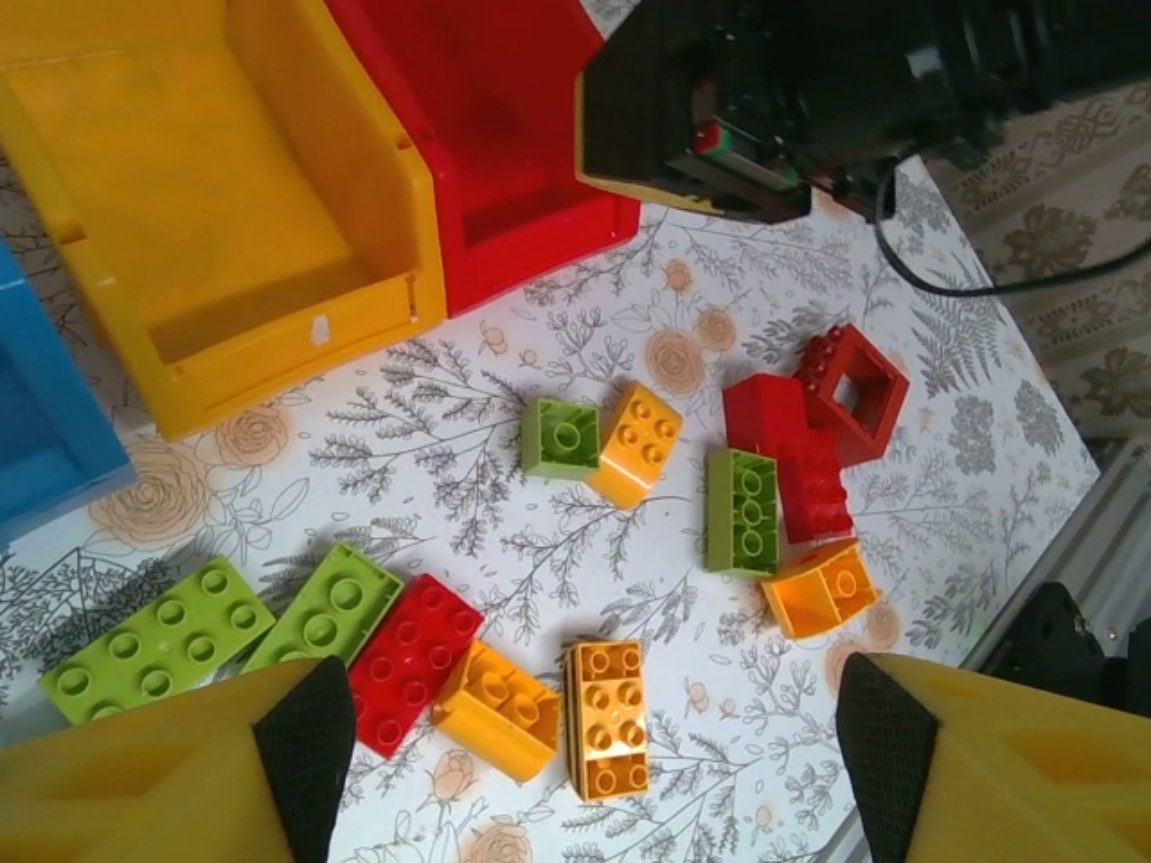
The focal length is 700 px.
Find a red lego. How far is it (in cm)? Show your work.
Location: (414, 651)
Endpoints: (371, 641), (440, 690)
Size in pixels = √((440 − 371)² + (690 − 641)²) = 85 px
Physical size ≈ 3.3 cm
Depth = focal length × physical size / size in pixels = 700 × 3.3 / 85 = 27.2 cm
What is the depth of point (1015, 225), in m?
0.612
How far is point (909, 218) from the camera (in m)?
0.545
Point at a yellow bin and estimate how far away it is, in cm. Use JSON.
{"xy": [229, 187], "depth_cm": 30.1}
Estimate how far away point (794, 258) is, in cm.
46.8
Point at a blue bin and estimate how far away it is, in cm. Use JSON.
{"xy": [62, 453], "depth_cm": 20.2}
